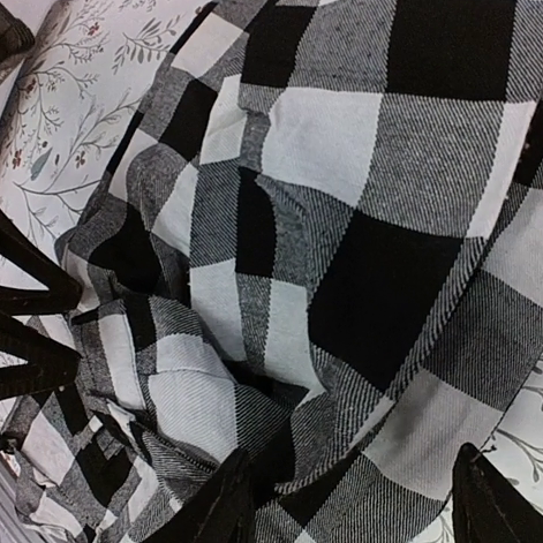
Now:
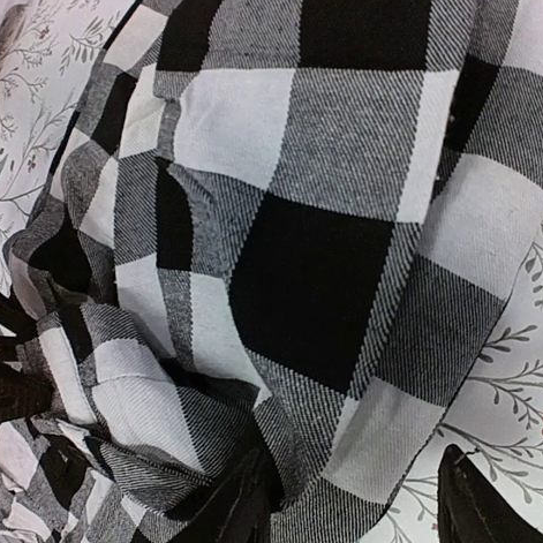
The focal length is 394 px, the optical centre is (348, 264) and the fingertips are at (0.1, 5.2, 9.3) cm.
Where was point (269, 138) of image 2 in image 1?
[358, 159]
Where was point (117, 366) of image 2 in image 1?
[179, 358]
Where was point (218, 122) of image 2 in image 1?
[308, 139]
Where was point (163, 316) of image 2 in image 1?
[237, 319]
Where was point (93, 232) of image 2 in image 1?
[165, 235]
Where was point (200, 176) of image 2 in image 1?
[291, 189]
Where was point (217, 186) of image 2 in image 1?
[309, 199]
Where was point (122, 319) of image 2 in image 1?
[190, 317]
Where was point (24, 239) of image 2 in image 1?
[82, 236]
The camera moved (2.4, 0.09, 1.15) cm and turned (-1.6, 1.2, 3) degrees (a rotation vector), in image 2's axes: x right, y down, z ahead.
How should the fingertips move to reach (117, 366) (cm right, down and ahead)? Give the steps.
In image 1: (179, 358)
Lens distortion: too large to triangulate
Estimated depth: about 11.2 cm
Right of the camera: about -7.7 cm
Down from the camera: about 3.4 cm
Offset = (right, down, depth) - fingertips = (-7.7, 3.4, 11.2) - (0.1, 5.2, 9.3) = (-7.8, -1.8, 1.9) cm
Between the fingers? no
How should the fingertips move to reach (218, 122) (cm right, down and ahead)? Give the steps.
In image 1: (308, 139)
Lens distortion: too large to triangulate
Estimated depth: about 11.3 cm
Right of the camera: about -4.0 cm
Down from the camera: about -4.4 cm
Offset = (right, down, depth) - fingertips = (-4.0, -4.4, 11.3) - (0.1, 5.2, 9.3) = (-4.1, -9.6, 2.0) cm
Between the fingers? no
